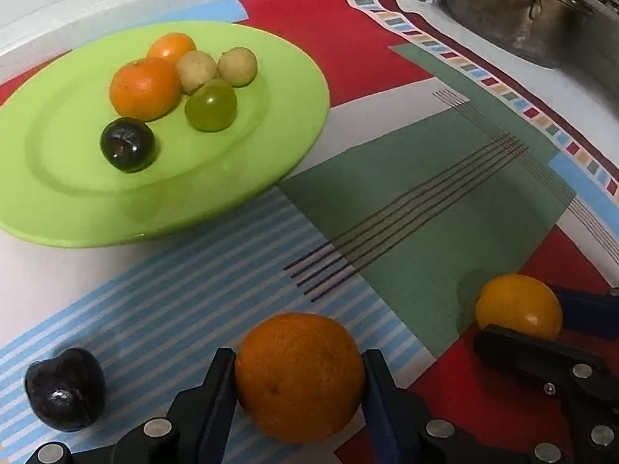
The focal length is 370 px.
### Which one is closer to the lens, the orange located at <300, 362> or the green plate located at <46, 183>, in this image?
the orange

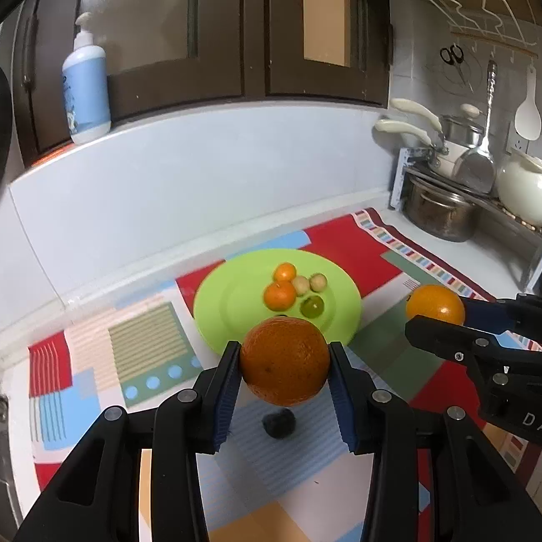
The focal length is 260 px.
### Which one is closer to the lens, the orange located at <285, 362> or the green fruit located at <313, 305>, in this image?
the orange

